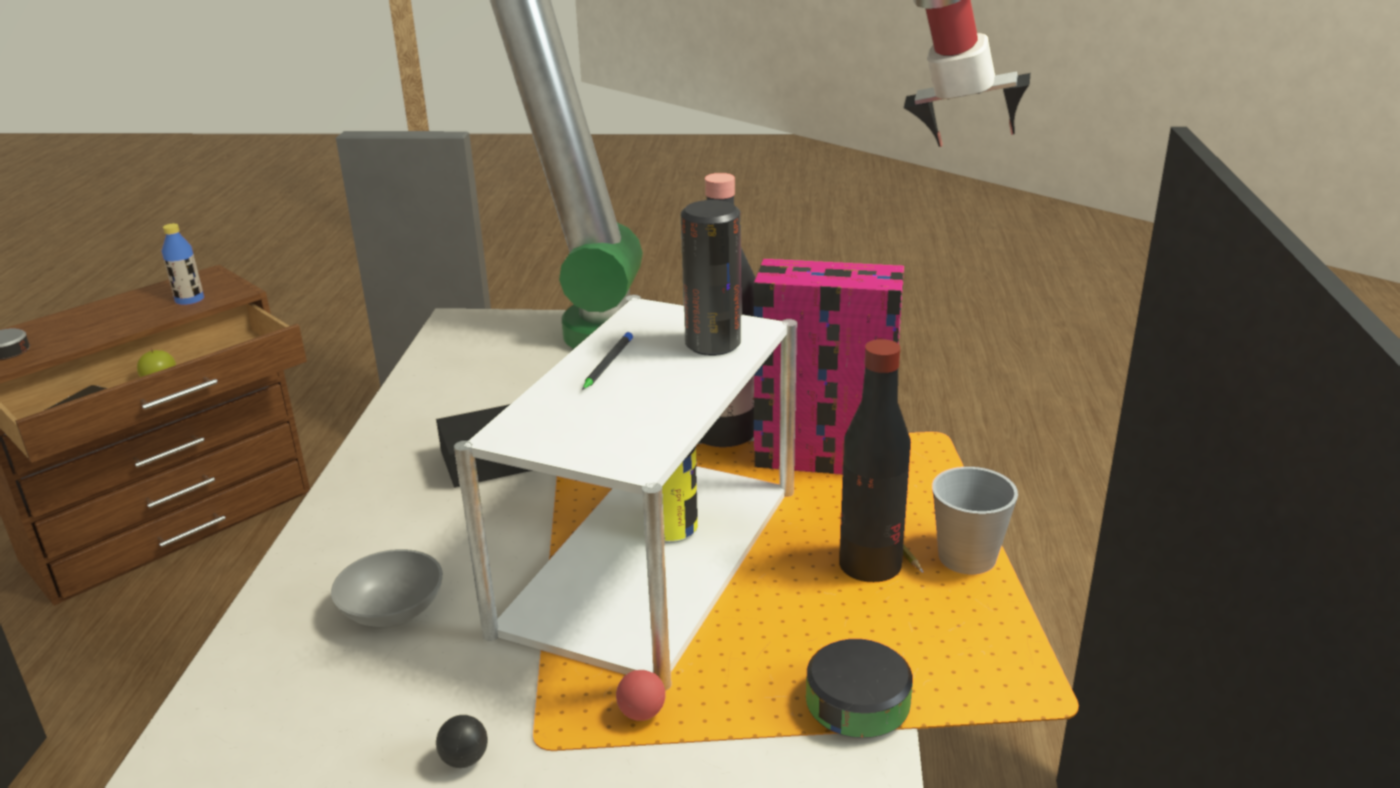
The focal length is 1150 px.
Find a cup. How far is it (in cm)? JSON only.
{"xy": [967, 529], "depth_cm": 104.9}
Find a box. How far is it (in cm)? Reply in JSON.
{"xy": [823, 352], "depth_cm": 117.1}
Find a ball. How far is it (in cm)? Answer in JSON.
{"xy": [461, 741], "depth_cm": 87.0}
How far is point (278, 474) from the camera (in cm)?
276.9
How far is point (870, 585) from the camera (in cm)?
107.2
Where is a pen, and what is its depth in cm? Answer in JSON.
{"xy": [607, 360], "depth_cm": 103.7}
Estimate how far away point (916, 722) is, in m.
0.92
